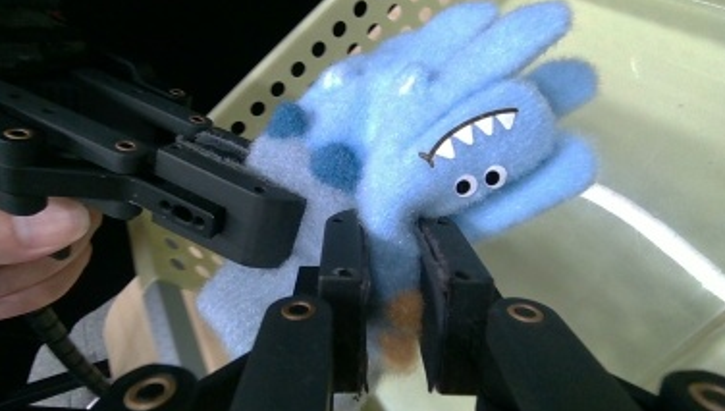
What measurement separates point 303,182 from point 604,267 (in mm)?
136

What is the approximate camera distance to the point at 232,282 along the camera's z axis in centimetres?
10.4

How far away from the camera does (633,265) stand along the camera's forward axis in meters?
0.174

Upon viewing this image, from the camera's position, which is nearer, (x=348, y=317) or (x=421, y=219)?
(x=348, y=317)

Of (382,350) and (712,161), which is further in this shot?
(712,161)

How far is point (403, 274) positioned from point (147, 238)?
0.511 ft

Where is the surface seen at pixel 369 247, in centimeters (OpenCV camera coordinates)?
(0.1, 0.9, 9.1)

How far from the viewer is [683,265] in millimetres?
167

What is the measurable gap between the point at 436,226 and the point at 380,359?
3.0 cm

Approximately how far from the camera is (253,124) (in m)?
0.229

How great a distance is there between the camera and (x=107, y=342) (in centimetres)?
30.6

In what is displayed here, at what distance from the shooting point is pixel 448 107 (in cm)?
9.1

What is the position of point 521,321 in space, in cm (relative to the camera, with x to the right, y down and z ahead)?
(2.4, 1.8, 6.5)

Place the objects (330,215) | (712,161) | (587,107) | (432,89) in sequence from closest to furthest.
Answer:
(432,89) → (330,215) → (712,161) → (587,107)

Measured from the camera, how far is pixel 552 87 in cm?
8.9

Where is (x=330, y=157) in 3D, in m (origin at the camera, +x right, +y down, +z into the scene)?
(-0.009, -0.013, 0.112)

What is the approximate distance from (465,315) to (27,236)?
12.9 centimetres

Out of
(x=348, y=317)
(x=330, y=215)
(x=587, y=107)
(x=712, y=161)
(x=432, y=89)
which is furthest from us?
(x=587, y=107)

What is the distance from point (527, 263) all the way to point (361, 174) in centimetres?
12.4

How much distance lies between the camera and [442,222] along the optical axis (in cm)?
9.4

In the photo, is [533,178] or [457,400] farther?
[457,400]

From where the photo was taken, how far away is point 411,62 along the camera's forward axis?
0.102m

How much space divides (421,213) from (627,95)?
0.559ft
